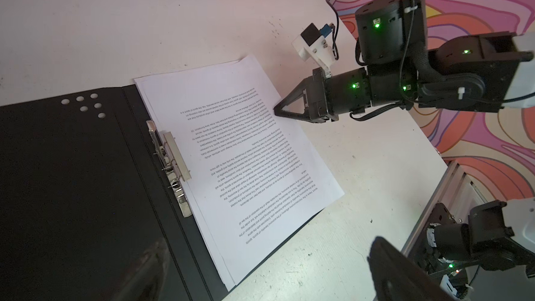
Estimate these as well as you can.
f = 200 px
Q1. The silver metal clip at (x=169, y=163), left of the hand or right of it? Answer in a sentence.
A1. Compared with the jaws, the silver metal clip at (x=169, y=163) is off to the left.

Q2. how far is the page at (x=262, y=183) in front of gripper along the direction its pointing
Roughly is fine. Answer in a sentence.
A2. Ignoring sideways offset, the page at (x=262, y=183) is ahead of the fingertips along the approach axis by 20 centimeters.

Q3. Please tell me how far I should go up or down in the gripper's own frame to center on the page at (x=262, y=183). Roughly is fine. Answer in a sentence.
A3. The up/down move of the end effector in its own frame that lines it up with the page at (x=262, y=183) is 13 centimeters down.

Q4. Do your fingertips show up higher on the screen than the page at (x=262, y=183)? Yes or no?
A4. No.

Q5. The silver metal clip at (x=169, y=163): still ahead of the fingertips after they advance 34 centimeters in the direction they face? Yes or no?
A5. no

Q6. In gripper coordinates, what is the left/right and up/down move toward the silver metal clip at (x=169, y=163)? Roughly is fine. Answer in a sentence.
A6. To line the gripper up with the silver metal clip at (x=169, y=163) in its own frame, it should move 13 centimeters left and 7 centimeters down.

